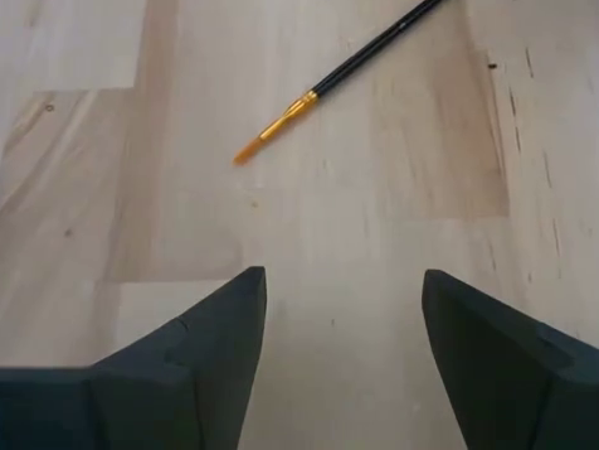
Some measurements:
Input: For a straight-on approach to the thin black paintbrush at (397,29), what lateral and vertical repositioning does the gripper need first? Use a full sentence.
Output: Along its own axes, the gripper should go toward the thin black paintbrush at (397,29) by 2.5 cm to the right and 7.2 cm up.
Input: Tell me how much farther the gripper must advance to line up with the thin black paintbrush at (397,29). Use a full sentence.
Output: The forward distance from the fingertips along the tool axis to the thin black paintbrush at (397,29) is 9.0 cm.
